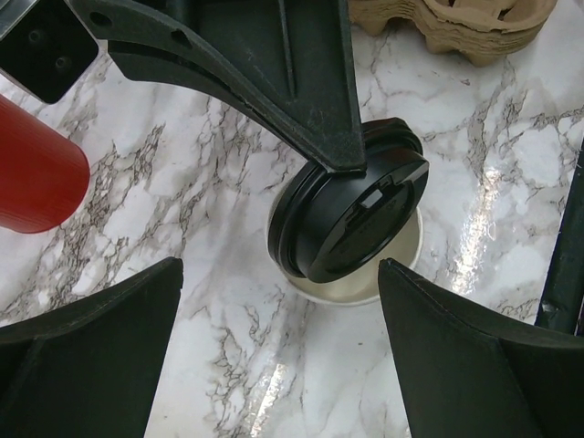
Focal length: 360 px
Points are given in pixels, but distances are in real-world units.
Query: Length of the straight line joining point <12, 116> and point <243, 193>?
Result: 7.6in
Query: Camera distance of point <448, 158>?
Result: 12.6in
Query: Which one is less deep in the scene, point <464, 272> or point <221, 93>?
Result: point <221, 93>
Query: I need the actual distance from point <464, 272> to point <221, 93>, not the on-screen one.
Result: 9.5in
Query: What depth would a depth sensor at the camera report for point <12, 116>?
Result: 11.1in
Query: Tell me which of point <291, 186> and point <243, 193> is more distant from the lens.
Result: point <243, 193>
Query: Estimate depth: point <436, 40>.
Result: 12.2in
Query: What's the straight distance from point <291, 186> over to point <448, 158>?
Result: 8.9in
